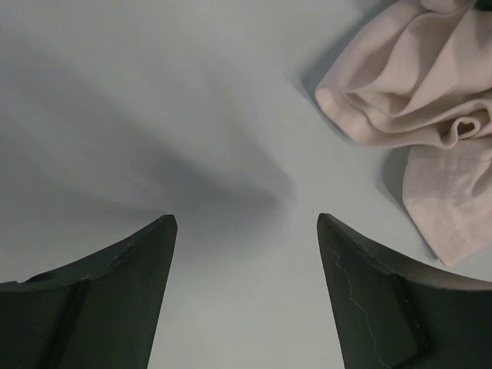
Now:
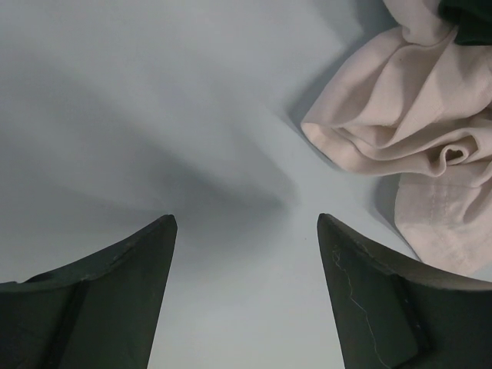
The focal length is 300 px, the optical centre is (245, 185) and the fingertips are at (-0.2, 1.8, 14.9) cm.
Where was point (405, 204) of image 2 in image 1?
[414, 178]
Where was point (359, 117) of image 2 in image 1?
[374, 83]
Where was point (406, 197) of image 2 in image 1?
[414, 171]
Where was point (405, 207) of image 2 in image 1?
[413, 181]
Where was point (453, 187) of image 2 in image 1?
[463, 161]
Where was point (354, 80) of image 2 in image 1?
[370, 46]
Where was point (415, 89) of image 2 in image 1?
[431, 58]
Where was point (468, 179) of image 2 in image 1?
[478, 152]
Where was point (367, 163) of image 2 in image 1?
[378, 135]
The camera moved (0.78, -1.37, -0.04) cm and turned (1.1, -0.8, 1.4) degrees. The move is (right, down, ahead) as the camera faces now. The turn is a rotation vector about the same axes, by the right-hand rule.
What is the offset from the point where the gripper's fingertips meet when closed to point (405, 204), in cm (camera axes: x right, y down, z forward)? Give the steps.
Same point in image 1: (414, 178)
Lens distortion: small
With the camera's turn undone = (414, 178) rotated by (-1.1, 0.8, -1.4) degrees = (419, 180)
Shift in y = 180 - 204 = -24 px
Pixels from centre = 180 - 185 = -5 px
Depth = (focal length * move down - pixels from centre * move ahead) / shift = (300 * (-1.37) - (-5) * (-0.04)) / (-24) = (-411 - 0.2) / (-24) = -411.2 / (-24) = 17.1 cm
Right of the camera = (x - centre x) * depth / focal length = (405 - 245) * 17.1 / 300 = 9.1 cm
Down from the camera = (y - centre y) * depth / focal length = (204 - 185) * 17.1 / 300 = 1.1 cm
From the fingertips = (right, down, depth) - fingertips = (9.1, 1.1, 17.1) - (-0.2, 1.8, 14.9) = (9.3, -0.7, 2.2) cm
If I closed now, would that point be between the fingertips? no
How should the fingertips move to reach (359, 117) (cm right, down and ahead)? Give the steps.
Same point in image 1: (374, 83)
Lens distortion: small
With the camera's turn undone = (374, 83) rotated by (-1.1, 0.8, -1.4) degrees = (376, 86)
Shift in y = 86 - 117 = -31 px
Pixels from centre = 86 - 185 = -99 px
Depth = (focal length * move down - pixels from centre * move ahead) / shift = (300 * (-1.37) - (-99) * (-0.04)) / (-31) = (-411 - 3.96) / (-31) = -414.96 / (-31) = 13.4 cm
Right of the camera = (x - centre x) * depth / focal length = (359 - 245) * 13.4 / 300 = 5.1 cm
Down from the camera = (y - centre y) * depth / focal length = (117 - 185) * 13.4 / 300 = -3.0 cm
From the fingertips = (right, down, depth) - fingertips = (5.1, -3.0, 13.4) - (-0.2, 1.8, 14.9) = (5.3, -4.8, -1.5) cm
If I closed now, would that point be between the fingertips? no
